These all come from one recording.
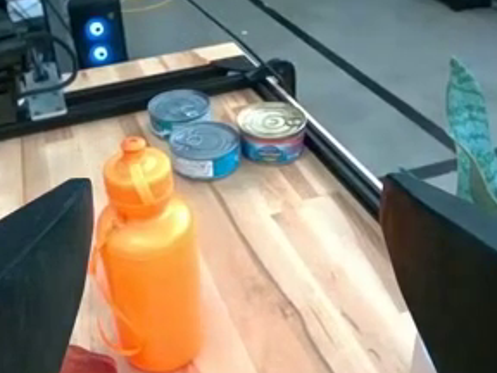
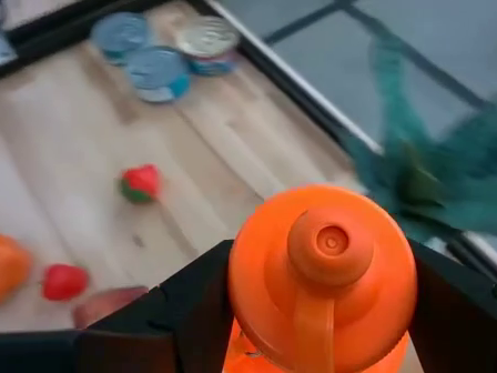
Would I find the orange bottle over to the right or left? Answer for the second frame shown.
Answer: Right
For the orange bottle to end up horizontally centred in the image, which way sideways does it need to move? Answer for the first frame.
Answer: Right
